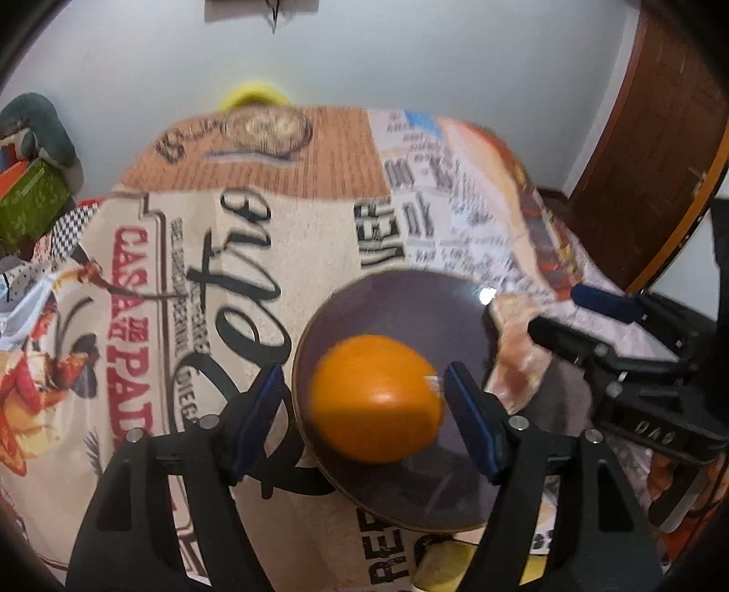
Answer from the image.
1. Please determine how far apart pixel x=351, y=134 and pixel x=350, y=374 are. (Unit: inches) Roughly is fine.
14 inches
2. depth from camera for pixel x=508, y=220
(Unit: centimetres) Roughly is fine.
29 centimetres
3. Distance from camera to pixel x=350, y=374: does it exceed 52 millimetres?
yes
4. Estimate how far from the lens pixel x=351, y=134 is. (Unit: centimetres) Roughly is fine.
35 centimetres
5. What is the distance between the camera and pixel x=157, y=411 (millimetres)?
132 millimetres
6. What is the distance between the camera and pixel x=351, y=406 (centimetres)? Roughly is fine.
10 centimetres
